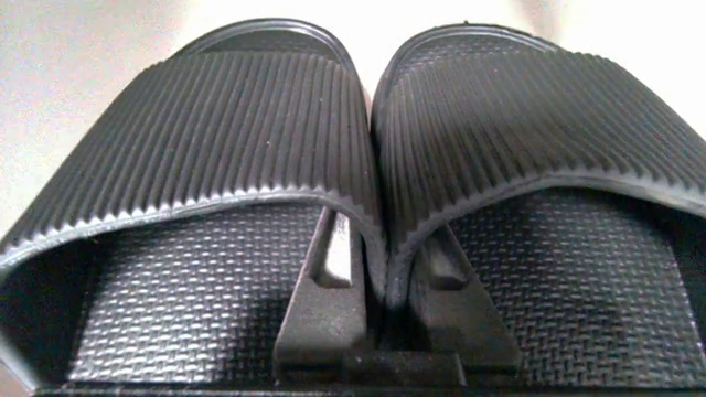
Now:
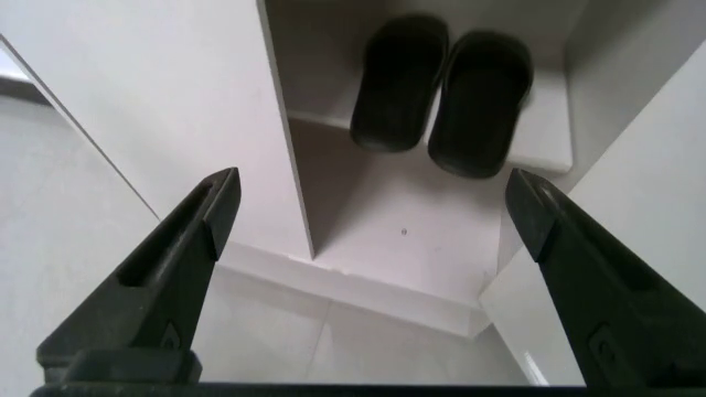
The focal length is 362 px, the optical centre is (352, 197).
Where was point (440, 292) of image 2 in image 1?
out of view
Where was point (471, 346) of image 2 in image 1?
out of view
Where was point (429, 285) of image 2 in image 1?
out of view
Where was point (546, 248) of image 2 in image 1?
on the gripper
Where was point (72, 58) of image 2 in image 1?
out of view
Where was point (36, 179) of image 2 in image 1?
out of view
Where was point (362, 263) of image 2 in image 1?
out of view
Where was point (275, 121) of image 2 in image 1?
out of view
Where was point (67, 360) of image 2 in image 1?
on the gripper
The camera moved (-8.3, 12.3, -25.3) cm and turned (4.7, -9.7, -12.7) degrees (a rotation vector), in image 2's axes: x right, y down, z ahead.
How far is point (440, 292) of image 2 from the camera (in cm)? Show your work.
In image 1: out of view, so can't triangulate
Depth ~ 52.2 cm
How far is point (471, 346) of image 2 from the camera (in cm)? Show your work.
In image 1: out of view, so can't triangulate
Depth ~ 62.6 cm
